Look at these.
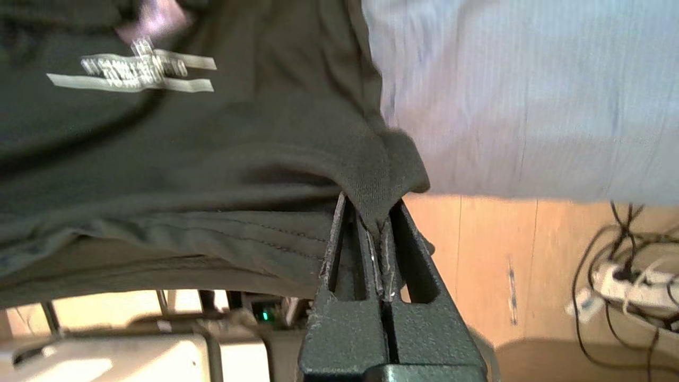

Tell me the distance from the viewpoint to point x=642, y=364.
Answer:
100.5 cm.
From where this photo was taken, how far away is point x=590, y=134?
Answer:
33.4 cm.
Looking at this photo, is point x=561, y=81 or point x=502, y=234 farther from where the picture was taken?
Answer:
Point x=502, y=234.
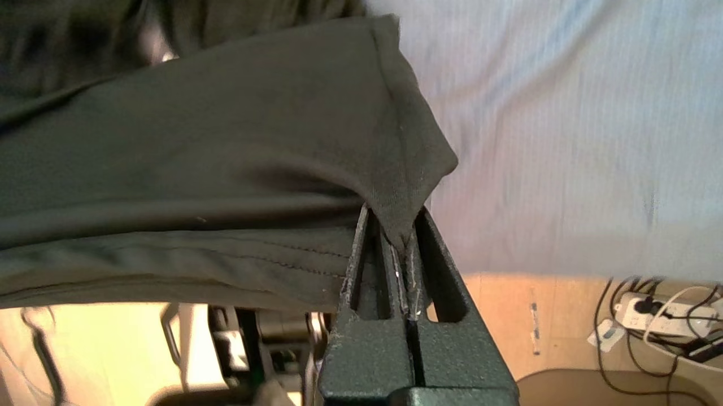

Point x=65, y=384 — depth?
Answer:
125.7 cm.
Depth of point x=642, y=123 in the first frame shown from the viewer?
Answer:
32.1 cm.
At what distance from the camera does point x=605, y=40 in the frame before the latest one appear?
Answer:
31.0 cm.
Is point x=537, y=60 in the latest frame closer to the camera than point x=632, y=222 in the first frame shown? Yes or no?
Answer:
Yes.
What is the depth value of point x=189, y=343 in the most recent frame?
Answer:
80.1 cm.
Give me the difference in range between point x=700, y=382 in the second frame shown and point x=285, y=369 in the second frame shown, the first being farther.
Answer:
21.4 cm.
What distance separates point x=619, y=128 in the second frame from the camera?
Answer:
32.9 cm.
